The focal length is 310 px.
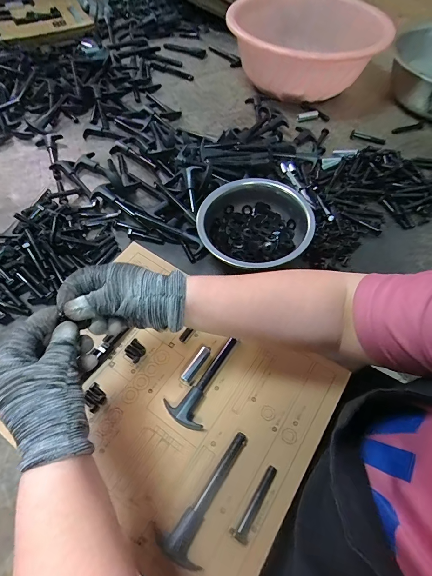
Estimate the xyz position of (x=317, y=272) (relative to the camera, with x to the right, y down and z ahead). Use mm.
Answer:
(108, -16, 327)

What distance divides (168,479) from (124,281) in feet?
0.733

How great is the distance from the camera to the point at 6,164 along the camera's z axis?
0.642 metres

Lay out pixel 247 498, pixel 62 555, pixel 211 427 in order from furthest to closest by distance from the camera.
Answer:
pixel 211 427 > pixel 247 498 > pixel 62 555

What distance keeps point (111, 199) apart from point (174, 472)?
17.51 inches

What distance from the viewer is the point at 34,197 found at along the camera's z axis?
1.926 ft

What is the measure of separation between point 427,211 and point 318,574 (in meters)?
0.602

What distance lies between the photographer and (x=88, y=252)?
0.503 m

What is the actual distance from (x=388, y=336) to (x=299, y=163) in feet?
1.570

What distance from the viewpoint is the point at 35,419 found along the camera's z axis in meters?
0.218

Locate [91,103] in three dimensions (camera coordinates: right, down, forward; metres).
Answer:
(-0.302, -0.444, 0.742)

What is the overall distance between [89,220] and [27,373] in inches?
14.88

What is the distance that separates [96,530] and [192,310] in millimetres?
185

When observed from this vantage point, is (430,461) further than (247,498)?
No

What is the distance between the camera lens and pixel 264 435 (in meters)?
0.363

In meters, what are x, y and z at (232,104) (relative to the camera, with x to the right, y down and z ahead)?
(0.044, -0.471, 0.789)

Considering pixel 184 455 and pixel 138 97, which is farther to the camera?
pixel 138 97

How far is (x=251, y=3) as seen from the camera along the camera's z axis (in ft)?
2.538

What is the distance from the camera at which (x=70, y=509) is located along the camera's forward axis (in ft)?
0.658

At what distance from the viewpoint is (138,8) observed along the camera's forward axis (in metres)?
1.076

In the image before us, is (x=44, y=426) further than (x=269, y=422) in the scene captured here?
No

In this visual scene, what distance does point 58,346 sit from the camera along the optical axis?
257 millimetres

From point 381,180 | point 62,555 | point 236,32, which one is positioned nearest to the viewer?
point 62,555
